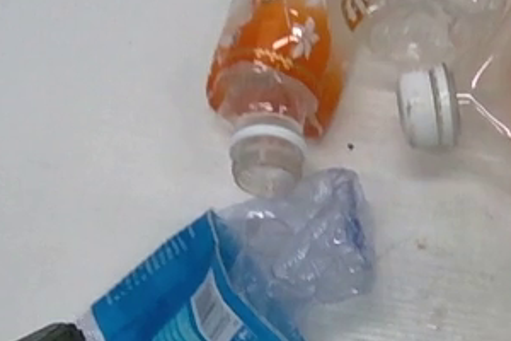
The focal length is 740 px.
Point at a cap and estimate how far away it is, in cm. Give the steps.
Pixel: (430, 113)
Endpoints: (420, 72), (436, 147)
Span in pixels = √((436 − 420)² + (147 − 72)²) = 77 px
Real span ≈ 2.8 cm
Distance from the camera = focal length × real span / span in pixels = 740 × 2.8 / 77 = 26.9 cm
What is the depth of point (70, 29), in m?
0.351
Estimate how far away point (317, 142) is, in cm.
32.5
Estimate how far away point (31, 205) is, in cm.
33.1
